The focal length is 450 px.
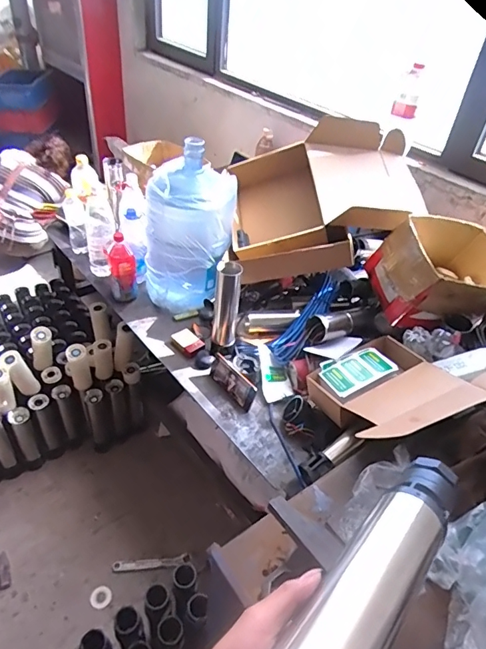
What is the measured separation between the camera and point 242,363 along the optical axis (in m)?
1.226

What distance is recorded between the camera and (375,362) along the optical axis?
1136 millimetres

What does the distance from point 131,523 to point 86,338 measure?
0.708 m

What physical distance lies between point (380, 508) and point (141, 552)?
1.329 m

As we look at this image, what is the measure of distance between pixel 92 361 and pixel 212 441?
1.715 feet

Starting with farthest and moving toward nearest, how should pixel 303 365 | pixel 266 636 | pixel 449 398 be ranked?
pixel 303 365
pixel 449 398
pixel 266 636

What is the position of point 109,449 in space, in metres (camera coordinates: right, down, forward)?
(-0.512, 0.478, 1.722)

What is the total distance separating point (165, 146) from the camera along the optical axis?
86.49 inches

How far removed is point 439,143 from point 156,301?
3.949 ft

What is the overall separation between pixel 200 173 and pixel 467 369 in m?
0.892

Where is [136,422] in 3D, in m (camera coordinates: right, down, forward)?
(-0.426, 0.389, 1.793)

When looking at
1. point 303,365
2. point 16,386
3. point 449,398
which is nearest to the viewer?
point 449,398

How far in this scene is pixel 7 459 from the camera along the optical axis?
1.584 metres

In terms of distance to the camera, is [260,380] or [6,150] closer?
[260,380]

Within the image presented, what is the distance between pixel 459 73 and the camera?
1.546 metres

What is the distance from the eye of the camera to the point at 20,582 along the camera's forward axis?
1.391 metres

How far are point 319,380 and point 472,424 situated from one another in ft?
1.195

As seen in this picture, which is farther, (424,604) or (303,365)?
(303,365)

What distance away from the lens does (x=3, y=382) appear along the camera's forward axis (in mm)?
1418

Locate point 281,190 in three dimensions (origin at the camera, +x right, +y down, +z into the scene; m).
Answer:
(0.131, -0.456, 1.534)

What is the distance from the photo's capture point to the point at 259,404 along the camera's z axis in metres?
1.179

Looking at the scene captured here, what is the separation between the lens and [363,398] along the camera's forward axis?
1022 mm

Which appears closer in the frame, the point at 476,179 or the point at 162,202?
the point at 162,202
